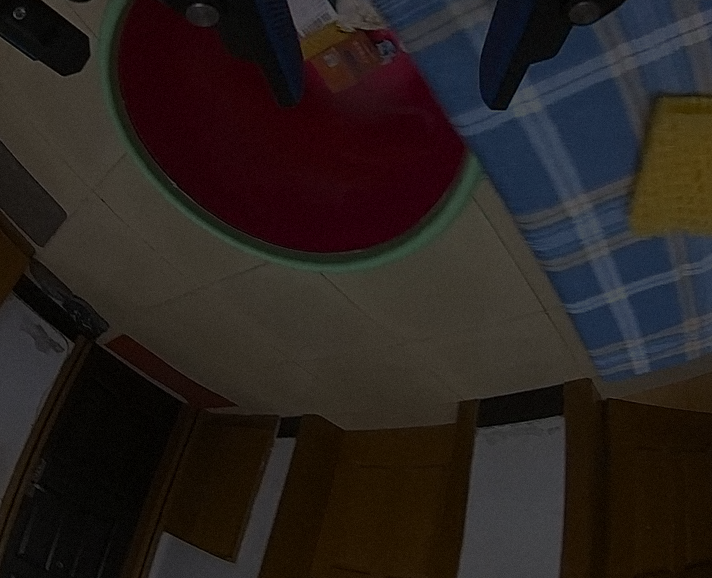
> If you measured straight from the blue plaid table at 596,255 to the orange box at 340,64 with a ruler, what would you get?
about 29.1cm
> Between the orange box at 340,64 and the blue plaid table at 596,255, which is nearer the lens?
the blue plaid table
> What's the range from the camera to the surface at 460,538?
about 137.5cm
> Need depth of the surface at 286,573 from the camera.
about 178.3cm
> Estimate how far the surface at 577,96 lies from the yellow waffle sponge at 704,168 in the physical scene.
about 7.2cm
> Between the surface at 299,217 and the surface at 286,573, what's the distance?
about 205.5cm
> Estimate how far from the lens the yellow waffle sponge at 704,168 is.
about 15.1cm
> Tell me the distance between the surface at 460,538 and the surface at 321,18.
about 158.8cm
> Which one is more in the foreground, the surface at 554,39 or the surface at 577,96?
the surface at 554,39
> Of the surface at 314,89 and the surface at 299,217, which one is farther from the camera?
the surface at 314,89
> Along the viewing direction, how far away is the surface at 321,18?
about 35.3cm
